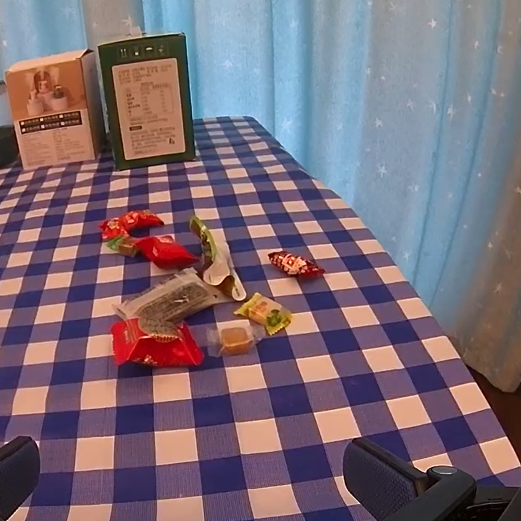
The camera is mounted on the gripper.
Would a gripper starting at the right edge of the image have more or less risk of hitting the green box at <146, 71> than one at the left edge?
less
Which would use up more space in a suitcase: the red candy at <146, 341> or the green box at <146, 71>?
the green box
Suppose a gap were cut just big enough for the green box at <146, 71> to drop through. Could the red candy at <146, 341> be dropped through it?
yes
